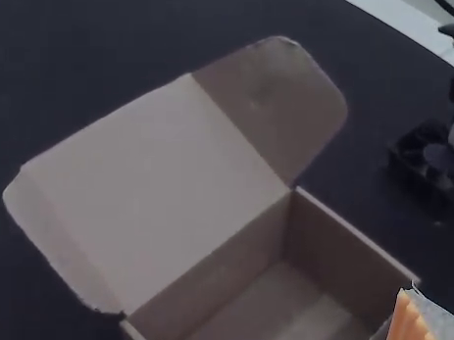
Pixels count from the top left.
**Pushing it toward the image centre, which direction does the lid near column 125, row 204 go: right or left?
a. right
b. left**
a

**Suppose a robot must pull the lid, not push it, so it ends up further off-centre in the image. Which side of the lid should the gripper hold, right or left?
a. right
b. left**
b

